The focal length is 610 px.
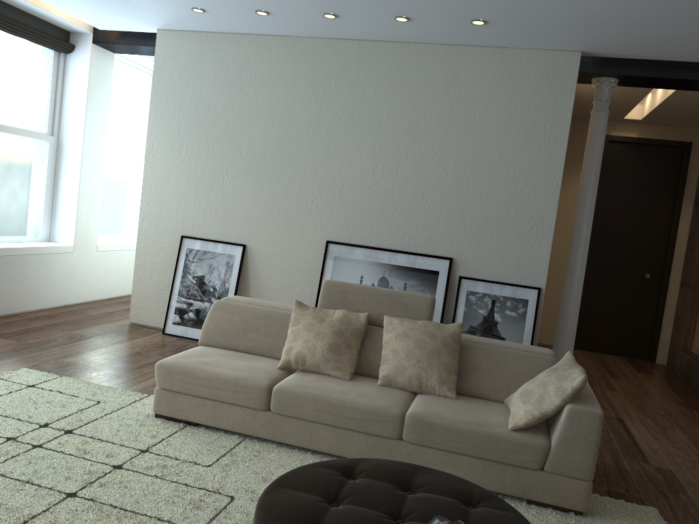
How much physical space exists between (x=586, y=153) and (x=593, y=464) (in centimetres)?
328

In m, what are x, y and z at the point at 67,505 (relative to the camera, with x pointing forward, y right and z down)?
(2.62, -1.22, 1.05)

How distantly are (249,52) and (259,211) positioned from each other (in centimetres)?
152

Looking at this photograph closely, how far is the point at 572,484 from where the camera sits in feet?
10.2

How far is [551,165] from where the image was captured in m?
5.15

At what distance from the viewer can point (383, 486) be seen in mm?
2425

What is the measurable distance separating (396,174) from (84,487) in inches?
144

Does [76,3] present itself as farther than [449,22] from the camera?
Yes

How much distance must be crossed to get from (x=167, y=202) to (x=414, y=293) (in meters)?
3.16

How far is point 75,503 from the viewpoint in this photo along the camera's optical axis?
2.65m

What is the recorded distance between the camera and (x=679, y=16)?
160 inches

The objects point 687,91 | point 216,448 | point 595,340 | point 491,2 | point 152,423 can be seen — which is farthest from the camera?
point 595,340

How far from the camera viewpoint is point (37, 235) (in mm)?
6656

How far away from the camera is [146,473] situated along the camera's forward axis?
3.00 m

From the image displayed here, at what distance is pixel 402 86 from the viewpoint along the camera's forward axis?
17.9 feet

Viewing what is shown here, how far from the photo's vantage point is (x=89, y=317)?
6314 mm

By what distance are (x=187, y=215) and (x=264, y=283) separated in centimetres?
106

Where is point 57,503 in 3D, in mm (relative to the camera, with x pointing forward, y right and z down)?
(2626, -1266, 1047)

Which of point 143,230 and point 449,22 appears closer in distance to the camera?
point 449,22

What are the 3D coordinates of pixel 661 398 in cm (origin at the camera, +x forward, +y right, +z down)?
(592, 306, 134)

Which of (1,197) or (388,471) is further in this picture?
(1,197)

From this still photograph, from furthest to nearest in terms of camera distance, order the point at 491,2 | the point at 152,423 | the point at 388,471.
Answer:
the point at 491,2 → the point at 152,423 → the point at 388,471

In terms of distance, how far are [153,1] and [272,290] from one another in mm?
2755
